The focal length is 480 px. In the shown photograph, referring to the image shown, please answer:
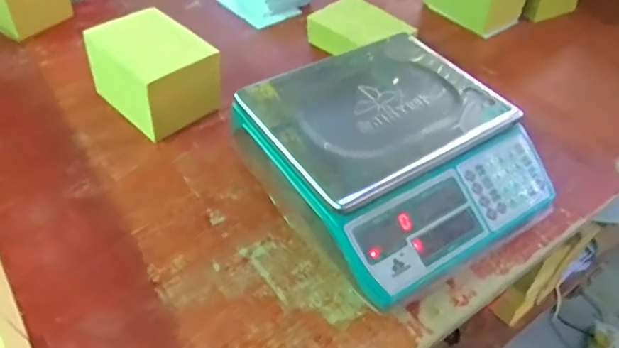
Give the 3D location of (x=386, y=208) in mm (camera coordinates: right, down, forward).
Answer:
(83, 37, 523)

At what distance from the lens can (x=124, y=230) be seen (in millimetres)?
581

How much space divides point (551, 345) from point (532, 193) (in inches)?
41.46

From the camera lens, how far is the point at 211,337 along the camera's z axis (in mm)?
501

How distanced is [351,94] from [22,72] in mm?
548

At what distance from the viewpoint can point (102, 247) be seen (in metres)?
0.565

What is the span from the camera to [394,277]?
506 mm

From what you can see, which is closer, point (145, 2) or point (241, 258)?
point (241, 258)

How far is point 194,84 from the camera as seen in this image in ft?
2.142

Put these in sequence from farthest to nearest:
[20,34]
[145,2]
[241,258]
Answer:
[145,2] > [20,34] > [241,258]

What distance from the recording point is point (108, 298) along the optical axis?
52.4 cm

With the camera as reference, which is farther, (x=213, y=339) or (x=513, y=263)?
(x=513, y=263)

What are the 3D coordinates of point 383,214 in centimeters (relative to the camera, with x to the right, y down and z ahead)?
(8.0, 4.3, 51.9)

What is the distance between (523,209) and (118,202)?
50.2cm

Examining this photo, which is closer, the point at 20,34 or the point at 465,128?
the point at 465,128

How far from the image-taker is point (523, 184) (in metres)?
0.594

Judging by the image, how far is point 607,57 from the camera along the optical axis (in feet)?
2.965

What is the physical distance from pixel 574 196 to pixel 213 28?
2.277 ft

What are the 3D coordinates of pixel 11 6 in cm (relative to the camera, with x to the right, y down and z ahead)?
(-47.3, -26.6, 76.6)

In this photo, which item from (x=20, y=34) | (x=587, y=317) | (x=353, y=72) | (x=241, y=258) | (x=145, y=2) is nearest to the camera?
(x=241, y=258)

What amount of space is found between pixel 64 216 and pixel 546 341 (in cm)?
138.0

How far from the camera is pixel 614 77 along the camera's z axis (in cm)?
94.9

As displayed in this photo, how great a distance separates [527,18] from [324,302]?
72.9 centimetres
